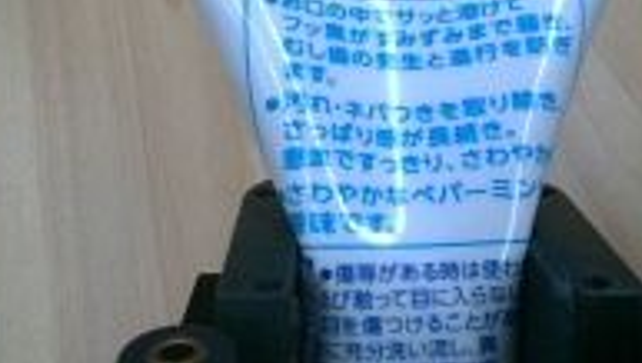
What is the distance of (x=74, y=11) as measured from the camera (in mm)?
212

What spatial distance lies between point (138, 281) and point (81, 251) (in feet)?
0.055

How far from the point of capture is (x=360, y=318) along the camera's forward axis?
0.266 ft

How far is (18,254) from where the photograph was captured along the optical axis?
0.182 meters

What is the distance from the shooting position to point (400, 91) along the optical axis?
0.079 meters

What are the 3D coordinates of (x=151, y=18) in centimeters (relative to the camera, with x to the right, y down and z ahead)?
(-4.9, -4.7, 21.1)

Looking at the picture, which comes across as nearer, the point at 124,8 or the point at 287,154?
the point at 287,154

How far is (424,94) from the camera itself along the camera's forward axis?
0.079 metres

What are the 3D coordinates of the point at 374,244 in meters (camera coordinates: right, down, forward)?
(0.006, 0.007, 0.080)

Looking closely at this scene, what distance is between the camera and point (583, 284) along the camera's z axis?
0.073 meters

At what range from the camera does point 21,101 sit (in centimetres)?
20.0

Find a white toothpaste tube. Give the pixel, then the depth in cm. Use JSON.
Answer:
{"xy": [407, 94], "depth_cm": 7.9}

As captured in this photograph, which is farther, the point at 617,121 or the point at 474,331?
the point at 617,121

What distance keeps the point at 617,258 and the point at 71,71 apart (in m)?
0.167

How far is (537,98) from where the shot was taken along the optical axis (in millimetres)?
80

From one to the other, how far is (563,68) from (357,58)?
0.023 meters

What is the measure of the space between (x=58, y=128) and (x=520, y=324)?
0.149m
